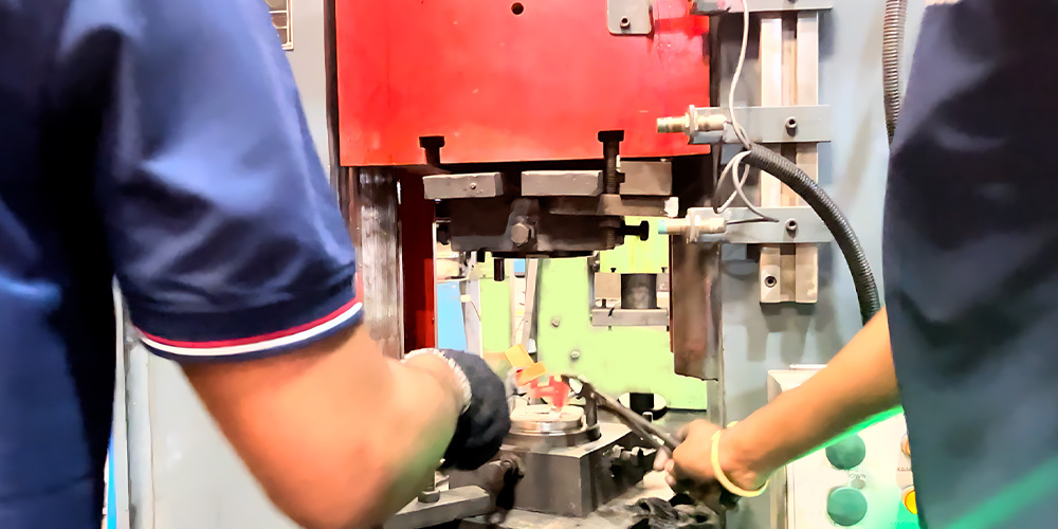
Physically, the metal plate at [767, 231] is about 0.197 m in length.
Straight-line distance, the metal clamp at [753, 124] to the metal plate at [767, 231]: 0.147 m.
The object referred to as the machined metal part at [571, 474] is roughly 0.308 m long.
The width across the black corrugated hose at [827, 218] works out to 0.028 m.
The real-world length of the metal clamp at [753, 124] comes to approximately 0.233 m.
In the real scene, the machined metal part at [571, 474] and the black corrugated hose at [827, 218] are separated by 0.519 m, point to point.
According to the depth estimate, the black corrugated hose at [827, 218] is 1.086 m from the camera.
